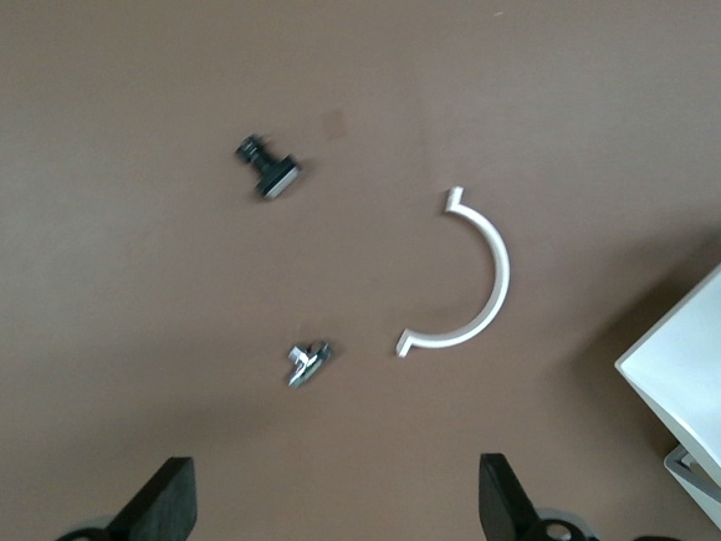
Estimate the distance from the camera to the spot at (230,437). I need it in centimetres. Answer in JSON.
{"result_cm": 55.3}
Where along the depth axis is the spot at (320,475), counting from the camera, in centimetres? Answer in JSON.
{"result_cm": 56.2}
What is the true 3D distance from the spot at (18,453) to the spot at (620,197), in centimetres? Answer in JSON.
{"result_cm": 74.7}
